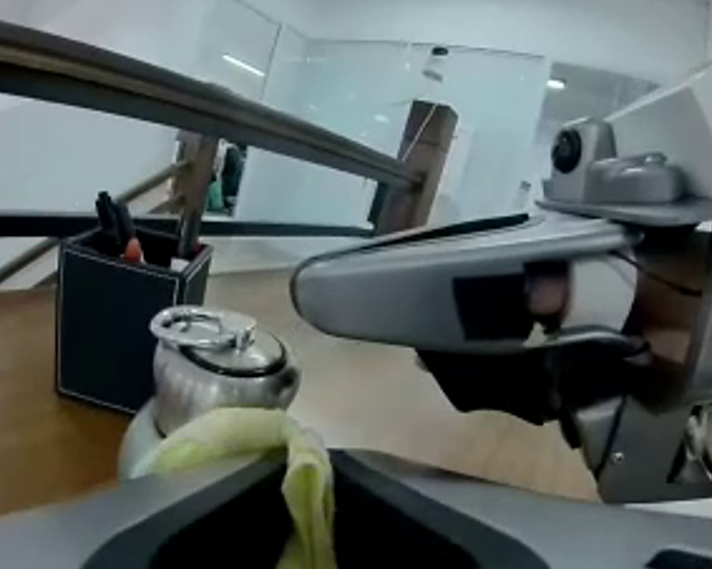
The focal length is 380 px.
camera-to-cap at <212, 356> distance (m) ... 0.1
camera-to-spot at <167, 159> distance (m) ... 2.1
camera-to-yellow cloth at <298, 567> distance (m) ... 0.1
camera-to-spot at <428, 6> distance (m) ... 3.1
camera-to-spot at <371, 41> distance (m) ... 3.4
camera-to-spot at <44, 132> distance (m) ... 1.4
